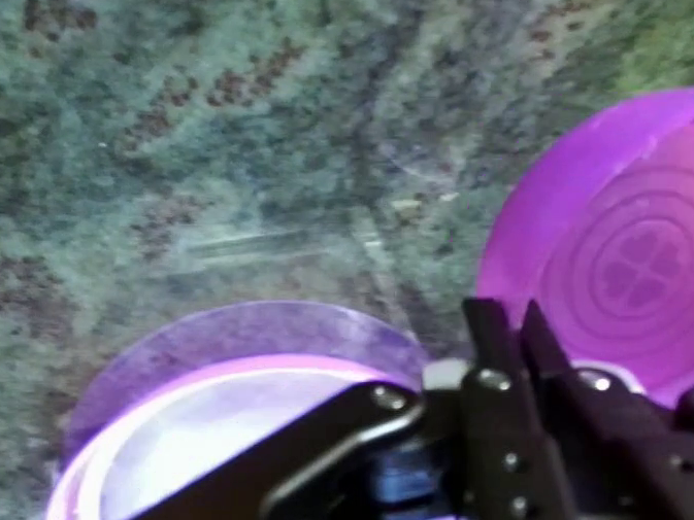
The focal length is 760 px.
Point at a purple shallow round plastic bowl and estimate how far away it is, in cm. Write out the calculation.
Position in the image: (245, 362)
Opposite edges: (44, 515), (356, 312)
Size in the image = √((356 − 44)² + (515 − 312)²) = 372 px
Actual size ≈ 14.3 cm
Distance = focal length × actual size ÷ size in the image = 760 × 14.3 ÷ 372 = 29.2 cm
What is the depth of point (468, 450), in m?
0.101
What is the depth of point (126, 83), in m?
0.238
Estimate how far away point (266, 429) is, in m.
0.315
